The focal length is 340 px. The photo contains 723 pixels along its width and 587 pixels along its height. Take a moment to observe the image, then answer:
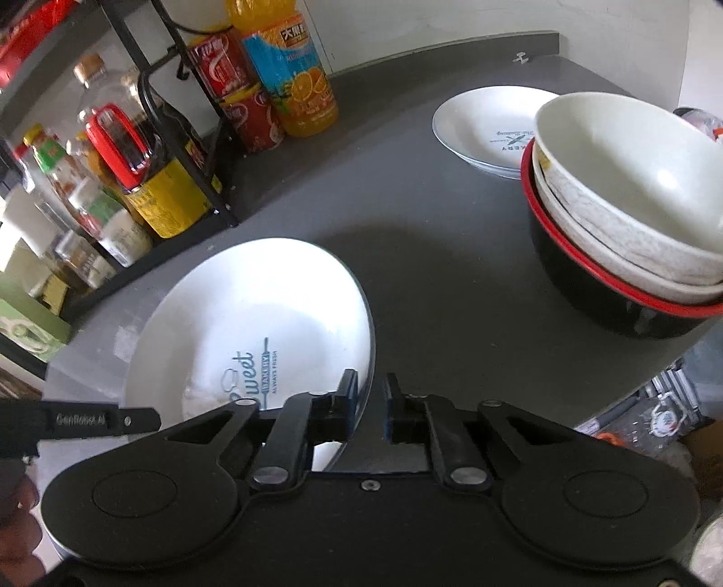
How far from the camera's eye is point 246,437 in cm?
7.5

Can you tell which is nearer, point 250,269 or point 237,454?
point 237,454

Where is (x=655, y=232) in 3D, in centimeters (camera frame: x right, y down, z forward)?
(10.7, -2.4, 9.1)

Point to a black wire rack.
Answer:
(198,149)

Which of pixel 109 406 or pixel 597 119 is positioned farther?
pixel 597 119

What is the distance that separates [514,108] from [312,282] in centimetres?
30.5

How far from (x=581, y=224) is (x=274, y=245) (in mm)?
178

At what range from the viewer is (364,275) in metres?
0.261

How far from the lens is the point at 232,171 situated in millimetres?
417

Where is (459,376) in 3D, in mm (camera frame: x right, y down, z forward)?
(55, 49, 201)

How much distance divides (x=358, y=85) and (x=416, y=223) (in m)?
0.302

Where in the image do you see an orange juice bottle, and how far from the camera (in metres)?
[293,68], 0.324 metres

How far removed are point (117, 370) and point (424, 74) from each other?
1.883 ft

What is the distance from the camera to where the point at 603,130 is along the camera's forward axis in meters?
0.167

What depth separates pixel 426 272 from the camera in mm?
248

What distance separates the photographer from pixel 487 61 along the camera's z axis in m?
0.425

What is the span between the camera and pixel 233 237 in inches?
13.22

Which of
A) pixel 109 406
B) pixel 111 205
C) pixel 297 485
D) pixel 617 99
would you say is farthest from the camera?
pixel 111 205

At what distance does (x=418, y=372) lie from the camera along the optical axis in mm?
209
